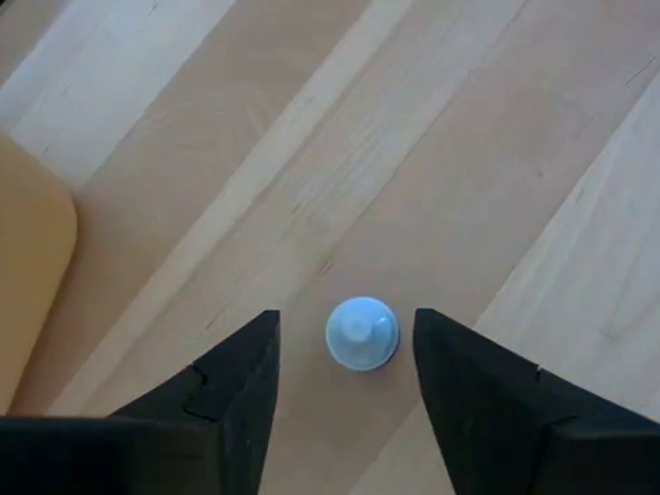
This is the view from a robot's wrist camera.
quick check: point x=461, y=204 or point x=180, y=40 closer to cam?
(A) point x=461, y=204
(B) point x=180, y=40
A
Is point x=173, y=150 nearer to the point the photo was taken from than point x=301, y=444?
(A) No
(B) Yes
A
Along the viewing direction, how far away is point x=508, y=74?
(A) 26.9 cm
(B) 15.8 cm
(C) 45.9 cm
(D) 78.1 cm
B
I want to know how far point x=461, y=204 is from point x=508, y=74.
(A) 5.0 cm
(B) 8.7 cm
(C) 26.4 cm
(D) 15.2 cm
A
how far away is point x=151, y=283 from the camera in this shot
(A) 26.8 cm
(B) 8.6 cm
(C) 15.1 cm
C
Tell me how far it is between point x=301, y=444 and point x=180, y=40.
(A) 15.8 cm
(B) 28.2 cm
(C) 50.2 cm
A
Would you say point x=125, y=182 lies more than 35 cm from where the camera is?
(A) Yes
(B) No
B
